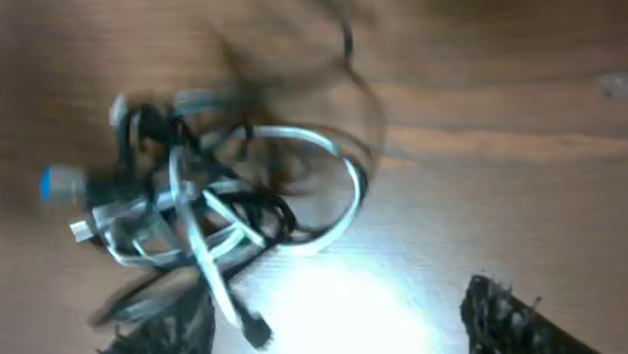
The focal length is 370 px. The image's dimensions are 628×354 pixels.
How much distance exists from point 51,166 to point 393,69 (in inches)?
10.45

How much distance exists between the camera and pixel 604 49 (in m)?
0.200

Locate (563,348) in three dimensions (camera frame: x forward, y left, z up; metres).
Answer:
(0.065, -0.046, -0.031)

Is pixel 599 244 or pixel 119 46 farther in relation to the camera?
pixel 119 46

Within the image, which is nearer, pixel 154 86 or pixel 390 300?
pixel 390 300

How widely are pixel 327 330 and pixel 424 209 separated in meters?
0.106

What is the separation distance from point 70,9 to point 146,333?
28.3 centimetres

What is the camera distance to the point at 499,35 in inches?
8.34

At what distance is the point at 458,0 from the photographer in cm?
21.5

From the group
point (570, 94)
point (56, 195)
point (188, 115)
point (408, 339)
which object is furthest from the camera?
point (56, 195)

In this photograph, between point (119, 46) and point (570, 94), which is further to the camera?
point (119, 46)

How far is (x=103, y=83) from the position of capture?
0.275m

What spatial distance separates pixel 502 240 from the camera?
222mm

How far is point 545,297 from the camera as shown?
219 mm

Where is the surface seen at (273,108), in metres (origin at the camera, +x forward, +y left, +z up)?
(0.248, 0.026, 0.045)

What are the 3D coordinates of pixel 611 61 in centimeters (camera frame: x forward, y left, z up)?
(20.0, -16.6, 6.4)

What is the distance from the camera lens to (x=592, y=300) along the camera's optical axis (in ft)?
0.697

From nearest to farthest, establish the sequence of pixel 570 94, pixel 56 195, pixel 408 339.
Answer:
pixel 570 94 < pixel 408 339 < pixel 56 195

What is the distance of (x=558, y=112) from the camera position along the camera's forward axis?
20.8cm

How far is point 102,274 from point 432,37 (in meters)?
0.291

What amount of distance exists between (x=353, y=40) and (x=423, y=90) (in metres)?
0.053

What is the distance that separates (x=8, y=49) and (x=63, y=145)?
84 millimetres

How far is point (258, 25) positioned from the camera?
0.245m
